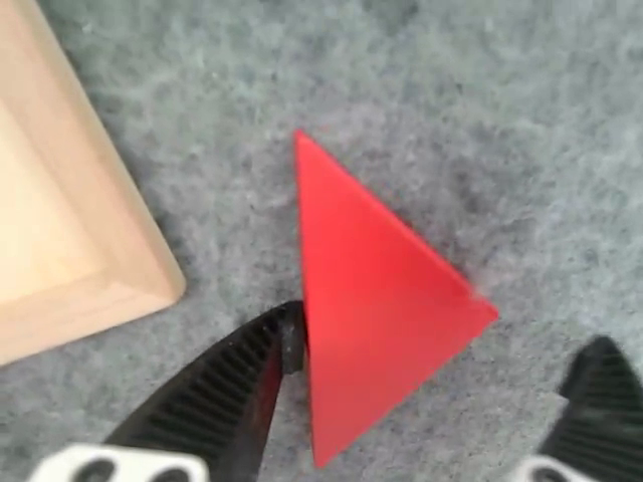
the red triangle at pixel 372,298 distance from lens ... 11 cm
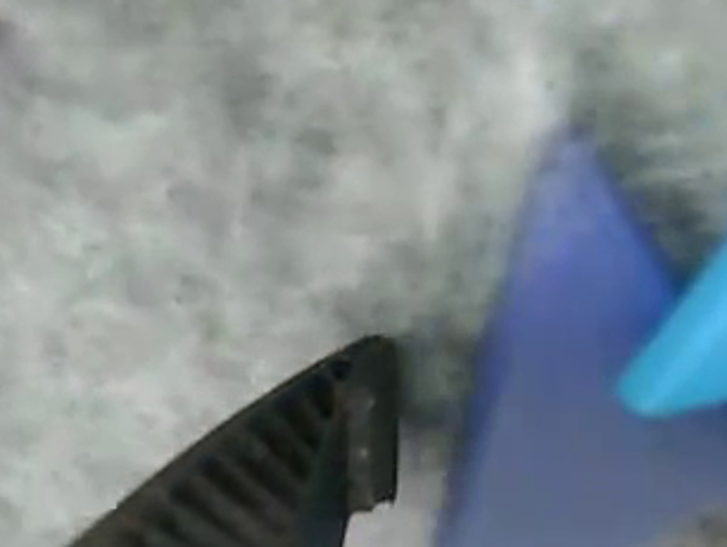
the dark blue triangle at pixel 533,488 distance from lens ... 11 cm
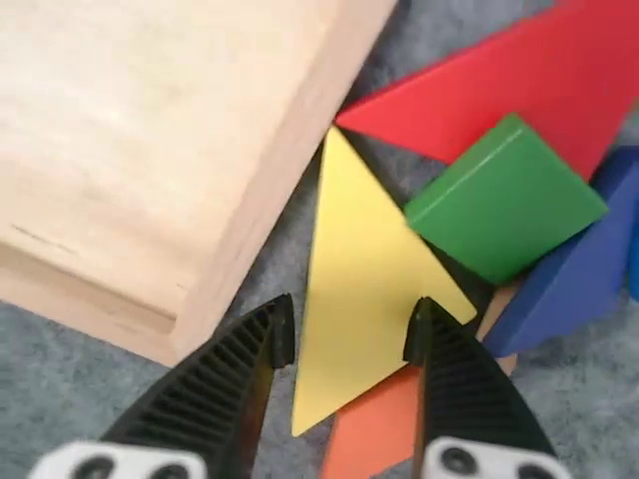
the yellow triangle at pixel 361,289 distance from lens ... 12 cm
